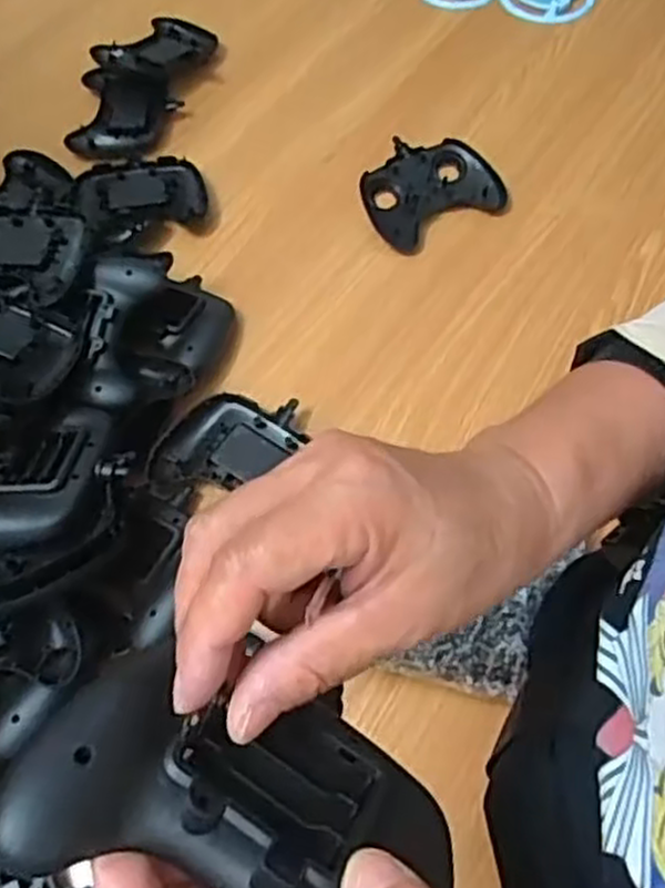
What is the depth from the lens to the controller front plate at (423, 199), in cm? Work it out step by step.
Opposite edges: (367, 217), (488, 162)
Real size across the view ~ 12.3 cm
Size in pixels = sqrt((488 - 367)**2 + (217 - 162)**2) = 133 px
Focal length ~ 810 px
Distance = focal length * real size / size in pixels = 810 * 12.3 / 133 = 74.9 cm
